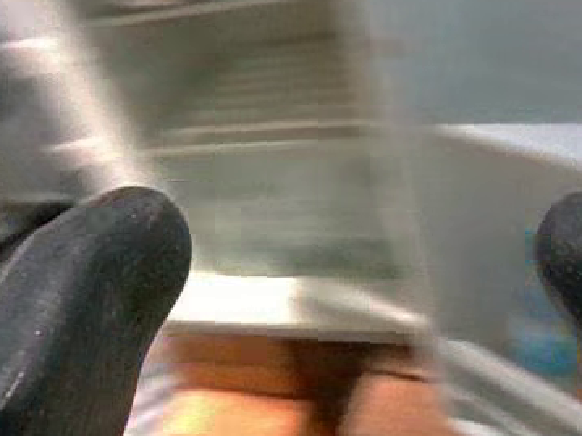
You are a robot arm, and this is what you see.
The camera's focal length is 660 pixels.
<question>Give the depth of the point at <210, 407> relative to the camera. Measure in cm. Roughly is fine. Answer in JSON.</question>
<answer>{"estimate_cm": 92}</answer>
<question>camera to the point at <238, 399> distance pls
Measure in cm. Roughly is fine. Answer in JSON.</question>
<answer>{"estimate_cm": 91}</answer>
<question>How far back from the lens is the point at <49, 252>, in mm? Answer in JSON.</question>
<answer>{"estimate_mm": 74}</answer>
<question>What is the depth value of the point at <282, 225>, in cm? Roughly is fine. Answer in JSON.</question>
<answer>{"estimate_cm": 82}</answer>
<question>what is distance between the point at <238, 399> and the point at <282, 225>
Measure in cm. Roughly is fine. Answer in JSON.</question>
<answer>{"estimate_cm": 26}</answer>
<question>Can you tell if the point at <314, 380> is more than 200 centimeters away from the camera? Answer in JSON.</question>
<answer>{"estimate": false}</answer>
